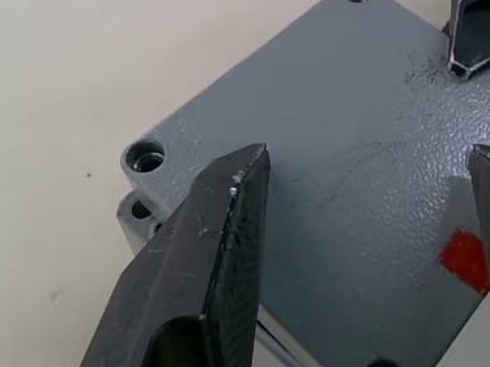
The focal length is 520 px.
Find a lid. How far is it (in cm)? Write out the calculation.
Location: (359, 187)
Endpoints: (208, 87), (486, 286)
Span in the image = √((486 - 208)² + (286 - 87)²) = 342 px
Physical span ≈ 6.9 cm
Depth = focal length · physical span / span in the image = 520 · 6.9 / 342 = 10.5 cm
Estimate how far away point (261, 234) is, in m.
0.091
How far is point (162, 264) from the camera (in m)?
0.065
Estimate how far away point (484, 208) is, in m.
0.095
